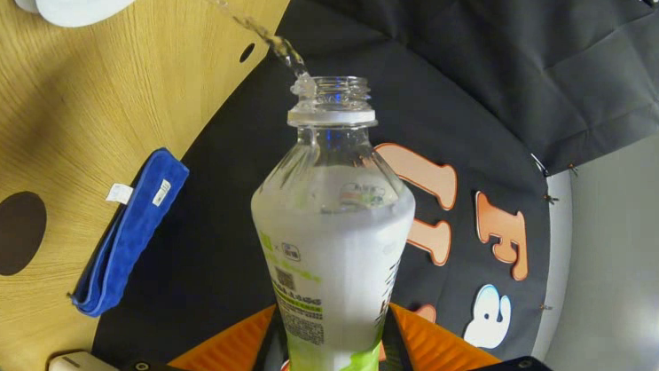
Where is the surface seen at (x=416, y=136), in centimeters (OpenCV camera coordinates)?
(22.4, -14.4, 69.8)

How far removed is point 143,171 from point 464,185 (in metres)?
0.765

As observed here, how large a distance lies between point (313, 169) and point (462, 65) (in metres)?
0.844

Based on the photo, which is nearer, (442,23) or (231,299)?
(231,299)

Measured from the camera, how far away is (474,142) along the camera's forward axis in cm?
77.8

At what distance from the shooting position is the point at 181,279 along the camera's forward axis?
1.354 feet

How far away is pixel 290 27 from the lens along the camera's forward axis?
610 millimetres

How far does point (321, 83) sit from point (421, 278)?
1.896 ft

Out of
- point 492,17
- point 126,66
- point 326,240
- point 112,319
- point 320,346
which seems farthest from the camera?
point 492,17

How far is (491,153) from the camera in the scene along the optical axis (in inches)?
31.90

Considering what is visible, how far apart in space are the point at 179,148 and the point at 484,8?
0.943 metres

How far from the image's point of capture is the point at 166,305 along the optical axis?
0.385m

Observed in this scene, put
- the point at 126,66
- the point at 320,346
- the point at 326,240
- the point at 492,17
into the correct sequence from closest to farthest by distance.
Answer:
1. the point at 326,240
2. the point at 320,346
3. the point at 126,66
4. the point at 492,17

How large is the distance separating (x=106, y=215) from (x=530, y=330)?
51.35 inches

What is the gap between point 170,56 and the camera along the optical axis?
311 mm

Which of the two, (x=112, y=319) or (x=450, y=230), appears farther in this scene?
(x=450, y=230)

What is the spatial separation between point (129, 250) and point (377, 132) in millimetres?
599

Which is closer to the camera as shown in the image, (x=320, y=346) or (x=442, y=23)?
(x=320, y=346)

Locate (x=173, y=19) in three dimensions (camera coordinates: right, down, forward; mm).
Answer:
(-195, -233, 255)

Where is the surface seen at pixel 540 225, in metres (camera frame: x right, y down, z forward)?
(0.869, 0.192, 0.925)

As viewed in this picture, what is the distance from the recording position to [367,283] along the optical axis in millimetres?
87

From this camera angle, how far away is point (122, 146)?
319mm

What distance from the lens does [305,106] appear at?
0.086 meters
